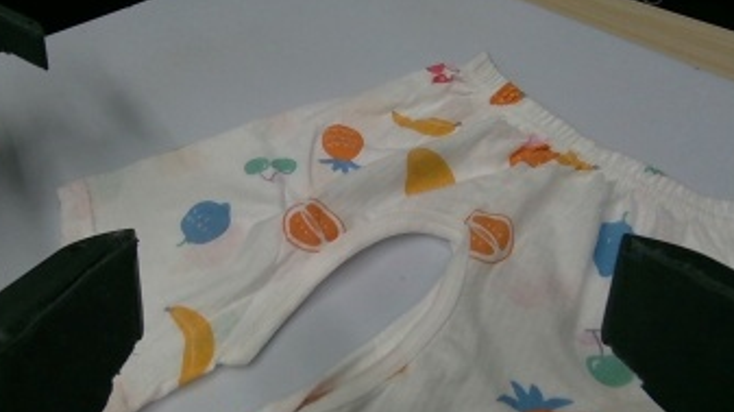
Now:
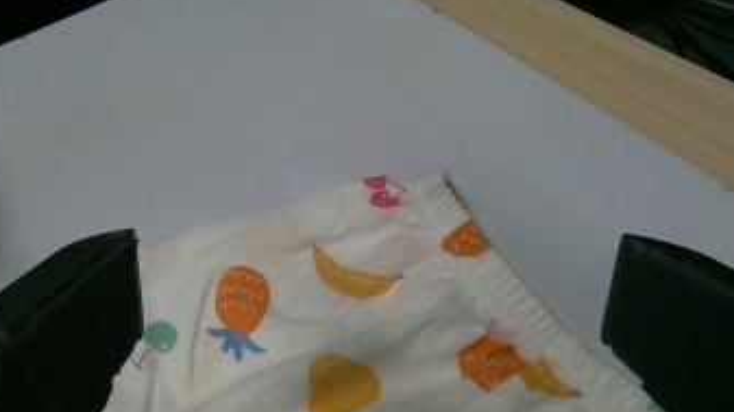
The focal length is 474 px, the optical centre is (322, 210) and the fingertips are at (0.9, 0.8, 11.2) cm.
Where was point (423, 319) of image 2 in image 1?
[481, 138]
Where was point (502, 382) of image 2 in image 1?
[543, 163]
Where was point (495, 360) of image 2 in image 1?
[537, 153]
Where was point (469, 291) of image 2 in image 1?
[513, 121]
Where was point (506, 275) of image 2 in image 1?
[539, 110]
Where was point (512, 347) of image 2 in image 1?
[549, 147]
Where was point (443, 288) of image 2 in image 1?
[493, 121]
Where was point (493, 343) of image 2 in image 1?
[534, 145]
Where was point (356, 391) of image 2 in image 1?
[437, 180]
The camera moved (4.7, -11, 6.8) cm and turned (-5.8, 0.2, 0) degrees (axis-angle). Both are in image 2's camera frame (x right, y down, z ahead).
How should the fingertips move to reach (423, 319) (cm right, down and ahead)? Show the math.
In image 1: (481, 138)
Lens distortion: small
Without the rotation = (481, 138) rotated by (5.8, -0.2, 0) degrees = (482, 88)
Disparity in y = 88 - 319 = -231 px
Pixels from centre = 88 - 210 = -122 px
Depth = (focal length * move down - pixels from centre * move ahead) / disparity = (474 * (-11) - (-122) * 6.8) / (-231) = (-5214 - (-829.6)) / (-231) = -4384.4 / (-231) = 19.0 cm
Right of the camera = (x - centre x) * depth / focal length = (423 - 322) * 19.0 / 474 = 4.0 cm
Down from the camera = (y - centre y) * depth / focal length = (319 - 210) * 19.0 / 474 = 4.4 cm
Offset = (right, down, depth) - fingertips = (4.0, 4.4, 19.0) - (0.9, 0.8, 11.2) = (3.1, 3.6, 7.8) cm
Would closing now pinch that exact spot? no
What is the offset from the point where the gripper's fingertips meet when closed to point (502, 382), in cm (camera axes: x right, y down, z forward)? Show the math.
In image 1: (543, 163)
Lens distortion: small
Without the rotation = (543, 163) rotated by (5.8, -0.2, 0) degrees = (544, 114)
Disparity in y = 114 - 382 = -268 px
Pixels from centre = 114 - 210 = -96 px
Depth = (focal length * move down - pixels from centre * move ahead) / disparity = (474 * (-11) - (-96) * 6.8) / (-268) = (-5214 - (-652.8)) / (-268) = -4561.2 / (-268) = 17.0 cm
Right of the camera = (x - centre x) * depth / focal length = (502 - 322) * 17.0 / 474 = 6.5 cm
Down from the camera = (y - centre y) * depth / focal length = (382 - 210) * 17.0 / 474 = 6.2 cm
Offset = (right, down, depth) - fingertips = (6.5, 6.2, 17.0) - (0.9, 0.8, 11.2) = (5.6, 5.4, 5.8) cm
Would closing now pinch that exact spot? no
